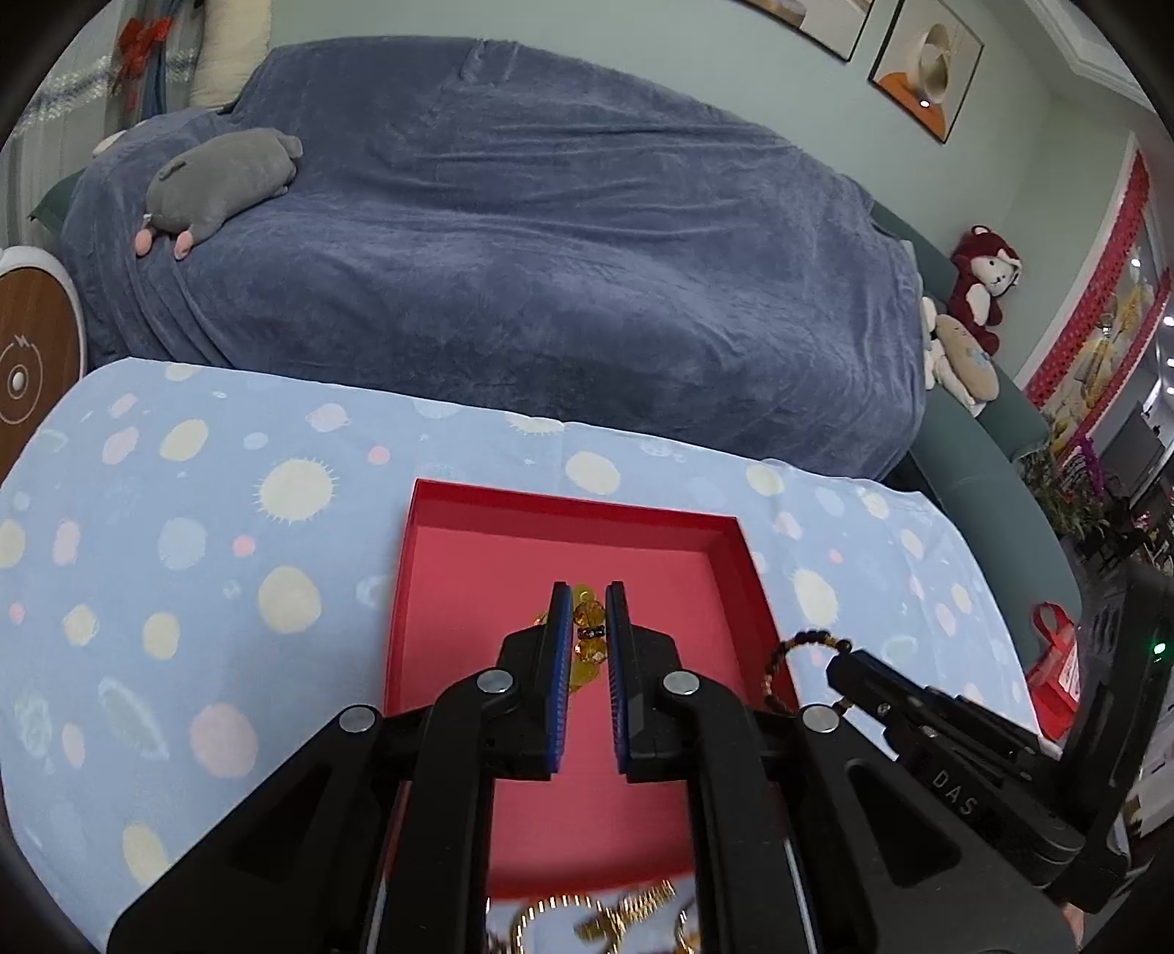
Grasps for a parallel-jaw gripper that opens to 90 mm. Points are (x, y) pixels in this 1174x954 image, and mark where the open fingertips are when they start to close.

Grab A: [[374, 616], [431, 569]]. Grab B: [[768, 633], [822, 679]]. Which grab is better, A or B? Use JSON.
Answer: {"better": "B", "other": "slips"}

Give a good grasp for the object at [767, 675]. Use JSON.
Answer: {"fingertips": [[365, 585], [442, 597]]}

